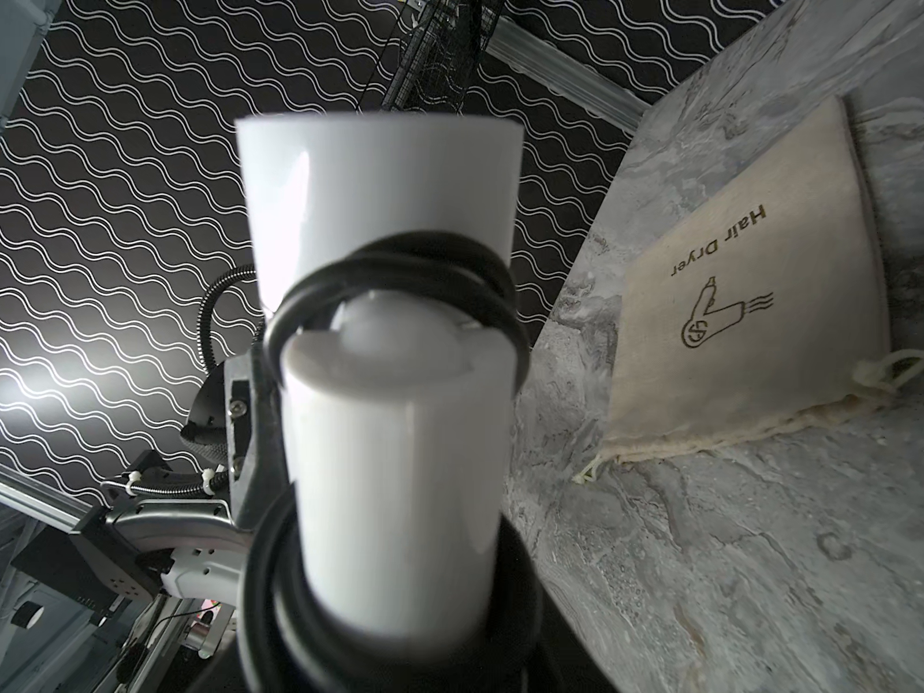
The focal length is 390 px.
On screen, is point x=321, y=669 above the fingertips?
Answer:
no
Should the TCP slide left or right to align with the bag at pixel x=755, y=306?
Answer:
right
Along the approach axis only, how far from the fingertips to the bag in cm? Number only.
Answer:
21
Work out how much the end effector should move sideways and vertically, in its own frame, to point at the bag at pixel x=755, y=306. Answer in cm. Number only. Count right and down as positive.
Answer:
[25, 2]
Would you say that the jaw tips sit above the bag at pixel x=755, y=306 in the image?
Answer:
no
